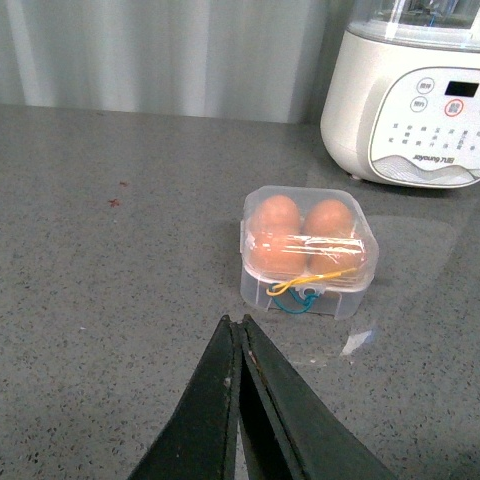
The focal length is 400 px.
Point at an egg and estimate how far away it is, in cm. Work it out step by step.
Position in the image: (329, 219)
Edge pixels: (306, 218), (352, 218)
Size in the image = 352 − 306 = 46 px
True size ≈ 3.5 cm
Distance from the camera = focal length × true size ÷ size in the image = 400 × 3.5 ÷ 46 = 30.4 cm
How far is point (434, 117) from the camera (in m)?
0.436
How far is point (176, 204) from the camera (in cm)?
44.6
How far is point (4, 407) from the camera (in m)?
0.234
